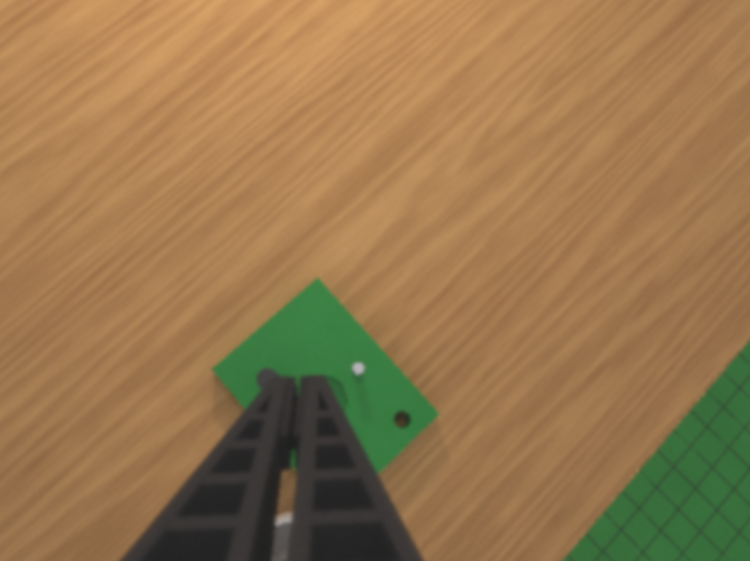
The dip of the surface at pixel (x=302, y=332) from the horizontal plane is 0°.
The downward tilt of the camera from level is 78°.
